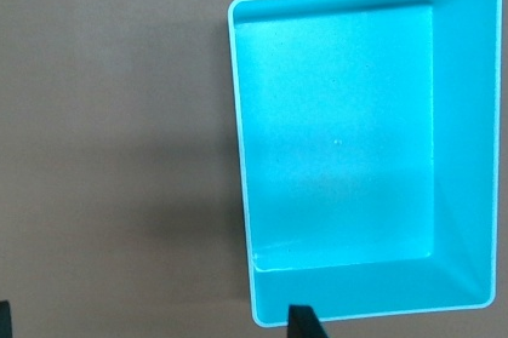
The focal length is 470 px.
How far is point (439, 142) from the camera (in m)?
0.521
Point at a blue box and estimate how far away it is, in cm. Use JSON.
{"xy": [366, 84], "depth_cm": 52.1}
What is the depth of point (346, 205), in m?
0.546
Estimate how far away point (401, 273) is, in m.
0.530
